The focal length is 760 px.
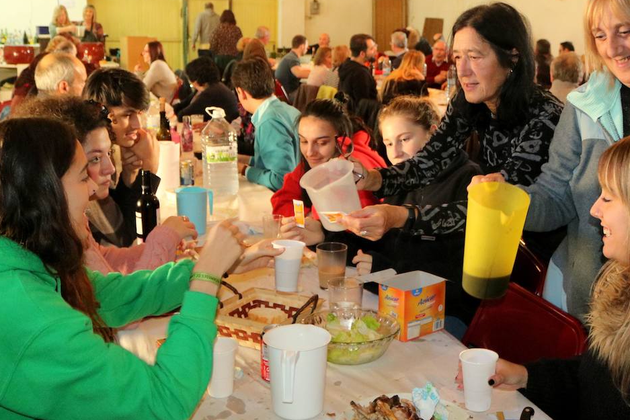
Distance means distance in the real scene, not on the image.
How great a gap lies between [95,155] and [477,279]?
1.30 metres

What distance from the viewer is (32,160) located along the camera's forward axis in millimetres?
1504

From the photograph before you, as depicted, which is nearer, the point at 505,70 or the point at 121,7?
the point at 505,70

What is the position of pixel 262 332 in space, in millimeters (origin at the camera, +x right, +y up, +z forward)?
(-132, -310, 1957)

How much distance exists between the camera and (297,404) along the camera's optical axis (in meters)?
1.58

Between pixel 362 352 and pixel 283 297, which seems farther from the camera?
pixel 283 297

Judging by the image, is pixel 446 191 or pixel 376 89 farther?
pixel 376 89

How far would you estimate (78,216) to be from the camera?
162cm

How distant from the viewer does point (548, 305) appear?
6.87ft

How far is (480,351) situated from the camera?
161 centimetres

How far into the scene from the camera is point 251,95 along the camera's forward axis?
488cm

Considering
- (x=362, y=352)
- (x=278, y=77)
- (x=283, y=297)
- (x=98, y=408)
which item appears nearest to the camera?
(x=98, y=408)

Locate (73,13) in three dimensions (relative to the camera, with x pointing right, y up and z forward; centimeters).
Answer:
(-468, 384, 1511)

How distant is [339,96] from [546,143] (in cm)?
312

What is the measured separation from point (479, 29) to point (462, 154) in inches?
22.4

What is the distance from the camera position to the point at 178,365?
1.47 m

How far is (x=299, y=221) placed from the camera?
2801 millimetres

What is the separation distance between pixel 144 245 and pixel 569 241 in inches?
53.7

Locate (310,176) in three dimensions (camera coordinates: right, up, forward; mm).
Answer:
(-14, 109, 2471)

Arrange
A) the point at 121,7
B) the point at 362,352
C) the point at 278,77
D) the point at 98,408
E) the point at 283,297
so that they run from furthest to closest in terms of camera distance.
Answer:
the point at 121,7, the point at 278,77, the point at 283,297, the point at 362,352, the point at 98,408

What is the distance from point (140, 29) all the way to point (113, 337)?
14.5 m

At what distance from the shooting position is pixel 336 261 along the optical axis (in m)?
2.34

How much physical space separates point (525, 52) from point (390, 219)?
71cm
